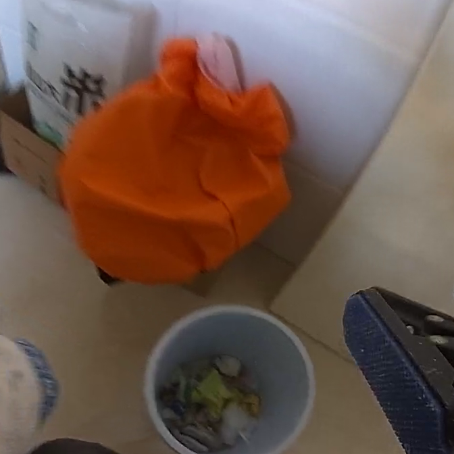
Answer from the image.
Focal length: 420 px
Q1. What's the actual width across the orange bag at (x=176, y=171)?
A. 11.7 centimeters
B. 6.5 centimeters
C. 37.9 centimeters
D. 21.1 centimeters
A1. C. 37.9 centimeters

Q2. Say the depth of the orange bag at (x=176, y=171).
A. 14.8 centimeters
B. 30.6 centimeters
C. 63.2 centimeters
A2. C. 63.2 centimeters

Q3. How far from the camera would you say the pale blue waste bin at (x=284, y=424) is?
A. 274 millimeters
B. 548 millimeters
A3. B. 548 millimeters

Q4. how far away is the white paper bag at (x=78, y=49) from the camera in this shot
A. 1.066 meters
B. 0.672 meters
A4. B. 0.672 meters

